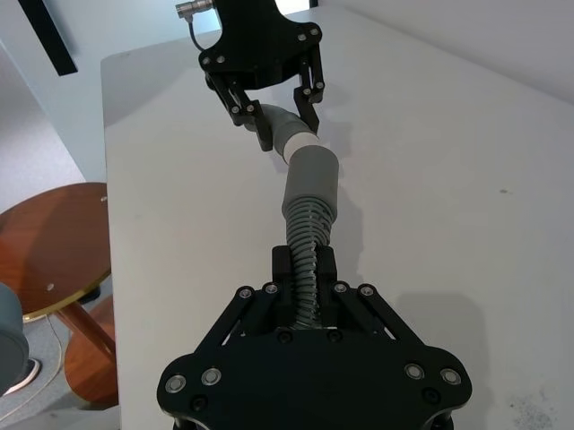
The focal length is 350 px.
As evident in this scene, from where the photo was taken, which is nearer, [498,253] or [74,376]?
[498,253]

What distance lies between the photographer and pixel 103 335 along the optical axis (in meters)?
1.16

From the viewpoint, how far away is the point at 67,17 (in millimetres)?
814

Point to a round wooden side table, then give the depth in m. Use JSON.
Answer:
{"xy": [44, 247], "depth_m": 0.892}

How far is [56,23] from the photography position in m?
0.83

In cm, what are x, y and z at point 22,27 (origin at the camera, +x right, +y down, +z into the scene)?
(-63.1, -44.6, 83.0)

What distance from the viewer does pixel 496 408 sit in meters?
0.18

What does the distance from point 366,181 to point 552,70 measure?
0.25 metres

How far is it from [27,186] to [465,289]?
2.04m

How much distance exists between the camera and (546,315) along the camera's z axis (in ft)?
0.73

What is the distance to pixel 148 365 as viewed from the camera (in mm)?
225

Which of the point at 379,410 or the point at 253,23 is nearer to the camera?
the point at 379,410

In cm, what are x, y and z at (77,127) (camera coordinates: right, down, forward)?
(-64.3, -26.6, 106.5)

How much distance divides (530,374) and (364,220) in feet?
0.49

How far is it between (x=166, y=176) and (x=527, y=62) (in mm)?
414

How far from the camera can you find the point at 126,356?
231mm

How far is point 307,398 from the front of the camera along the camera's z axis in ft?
0.33
